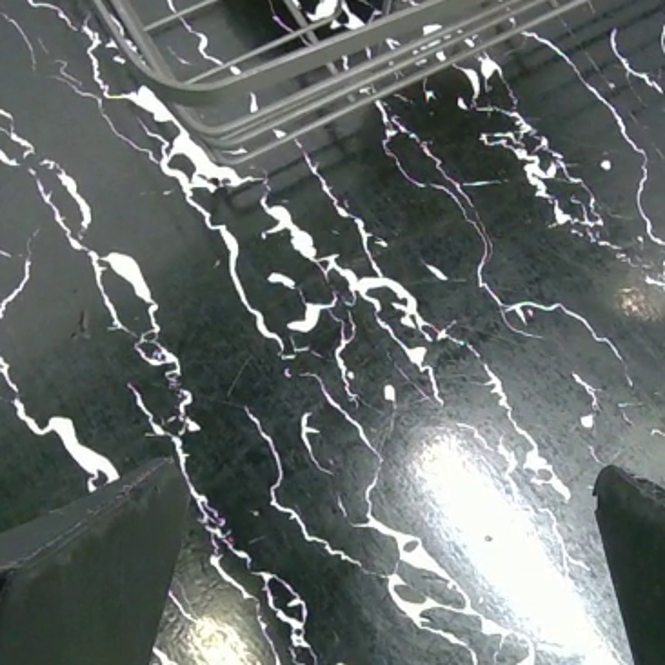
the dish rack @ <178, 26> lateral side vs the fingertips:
left
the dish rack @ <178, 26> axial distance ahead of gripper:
25 centimeters
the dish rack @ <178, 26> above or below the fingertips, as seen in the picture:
above
